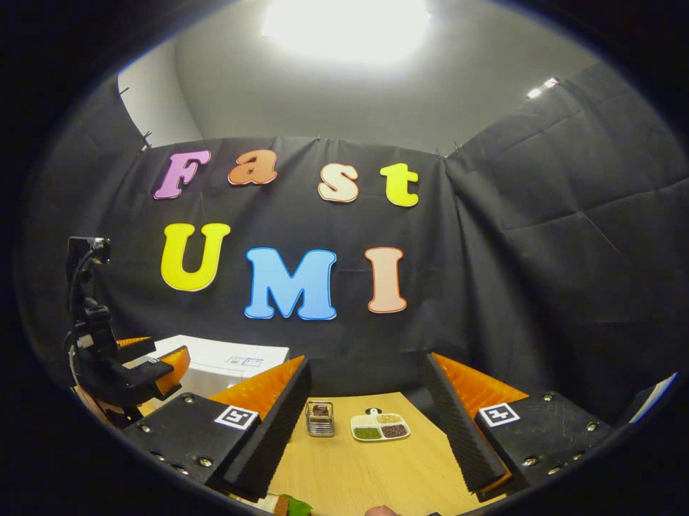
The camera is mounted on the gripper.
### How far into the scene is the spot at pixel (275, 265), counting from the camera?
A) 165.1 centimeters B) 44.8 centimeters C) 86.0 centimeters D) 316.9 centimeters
C)

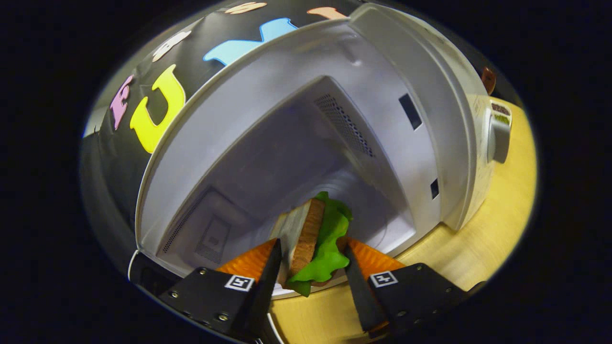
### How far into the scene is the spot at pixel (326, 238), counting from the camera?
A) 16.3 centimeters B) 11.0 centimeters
B)

